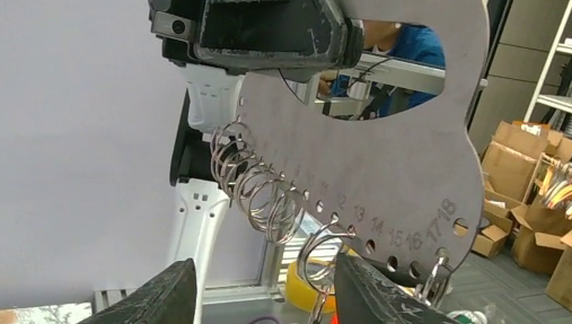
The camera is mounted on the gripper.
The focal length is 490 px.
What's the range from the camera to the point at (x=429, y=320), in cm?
9.1 centimetres
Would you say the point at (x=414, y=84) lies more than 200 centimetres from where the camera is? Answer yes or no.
No
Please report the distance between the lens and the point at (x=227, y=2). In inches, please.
8.4 inches
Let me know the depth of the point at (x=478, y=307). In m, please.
2.509 metres
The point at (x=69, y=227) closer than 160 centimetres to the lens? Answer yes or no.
Yes
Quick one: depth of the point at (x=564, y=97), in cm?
384.7 centimetres
